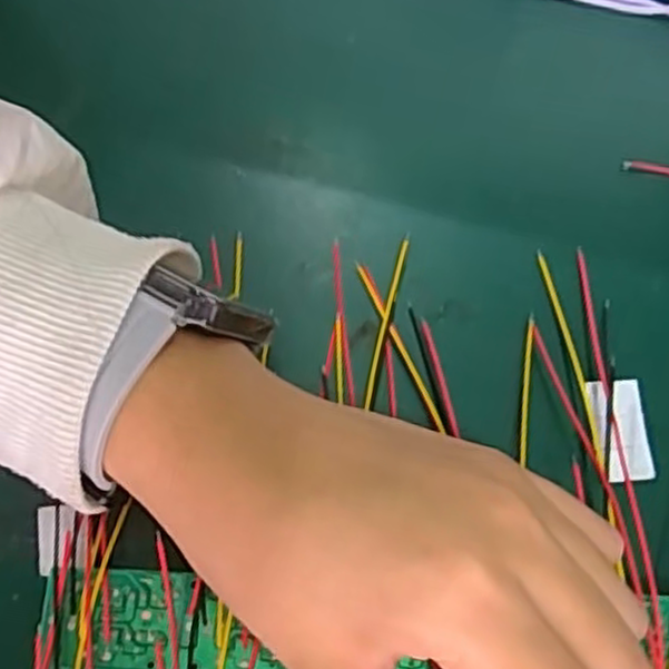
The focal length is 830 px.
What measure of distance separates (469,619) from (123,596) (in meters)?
0.10

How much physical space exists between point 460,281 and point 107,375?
0.12 m

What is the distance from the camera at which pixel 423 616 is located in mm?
154

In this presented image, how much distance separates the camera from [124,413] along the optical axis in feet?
0.63

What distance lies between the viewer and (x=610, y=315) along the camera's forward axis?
10.18 inches

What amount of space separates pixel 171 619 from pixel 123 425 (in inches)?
2.10

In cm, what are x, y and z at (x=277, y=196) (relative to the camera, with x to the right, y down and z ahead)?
(-1.9, -4.2, 27.9)

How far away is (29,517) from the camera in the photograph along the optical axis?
229 millimetres

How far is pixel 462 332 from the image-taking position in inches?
10.10

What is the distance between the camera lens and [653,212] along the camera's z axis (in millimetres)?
276

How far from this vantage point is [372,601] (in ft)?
0.52

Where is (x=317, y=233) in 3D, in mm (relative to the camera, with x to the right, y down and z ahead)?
(-6, -30, 273)

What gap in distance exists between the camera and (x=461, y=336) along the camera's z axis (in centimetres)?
25.6

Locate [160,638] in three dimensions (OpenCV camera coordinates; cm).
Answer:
(-4.4, 7.8, 20.2)

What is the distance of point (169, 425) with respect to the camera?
7.40 inches
